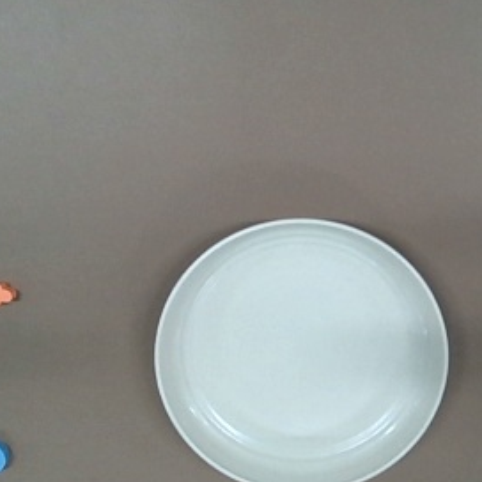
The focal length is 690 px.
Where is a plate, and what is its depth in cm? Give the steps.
Position in the image: (302, 348)
Endpoints: (155, 357), (447, 357)
Size in the image = 447 - 155 = 292 px
True size ≈ 19.9 cm
Depth = focal length × true size / size in the image = 690 × 19.9 / 292 = 47.0 cm
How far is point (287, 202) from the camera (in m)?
0.464
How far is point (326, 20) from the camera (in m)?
0.436
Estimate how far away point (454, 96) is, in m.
0.446
